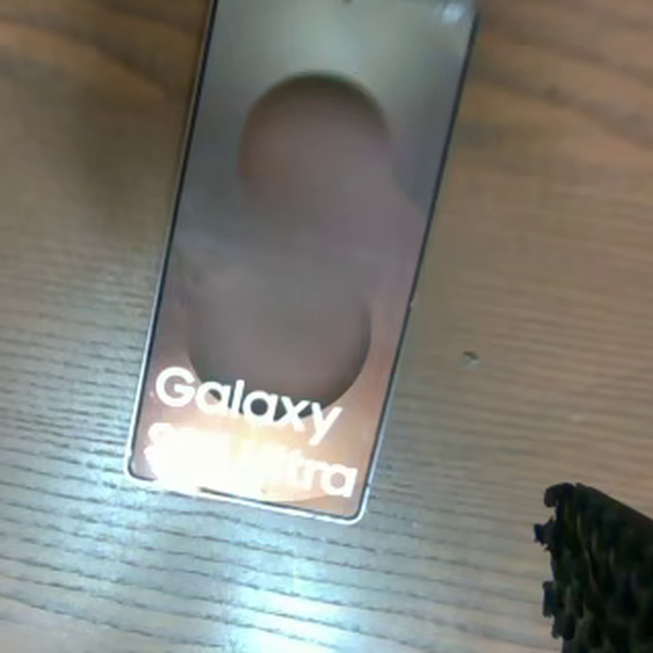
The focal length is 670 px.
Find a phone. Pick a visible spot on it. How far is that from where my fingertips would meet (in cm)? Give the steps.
Where the fingertips would meet: at (226, 520), depth ≈ 9.5 cm
Phone: at (335, 54), depth ≈ 19.1 cm
Forward = object depth − fingertip depth = 19.1 − 9.5 = 9.6 cm
Right of the fingertips ≈ 3.0 cm
Down from the fingertips ≈ -10.0 cm
Total distance = √(forward² + right² + down²) = √(9.6² + 3.0² + (-10.0)²) = 14.2 cm
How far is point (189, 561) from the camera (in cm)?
22.3
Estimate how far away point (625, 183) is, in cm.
20.7
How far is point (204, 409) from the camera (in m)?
0.206
